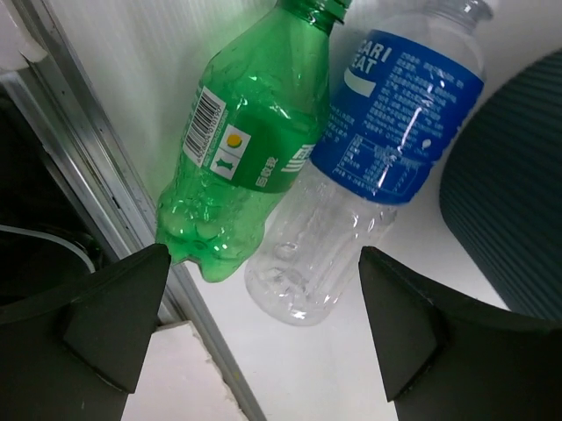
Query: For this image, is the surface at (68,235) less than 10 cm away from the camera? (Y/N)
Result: N
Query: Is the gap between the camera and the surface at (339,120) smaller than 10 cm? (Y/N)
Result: N
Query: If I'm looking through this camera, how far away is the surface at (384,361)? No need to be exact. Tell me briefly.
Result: Roughly 12 cm.
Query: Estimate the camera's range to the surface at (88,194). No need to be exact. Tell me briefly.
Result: Close to 21 cm.
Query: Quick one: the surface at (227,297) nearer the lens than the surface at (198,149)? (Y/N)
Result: N
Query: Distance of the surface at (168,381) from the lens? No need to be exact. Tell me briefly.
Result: 32 cm, roughly.
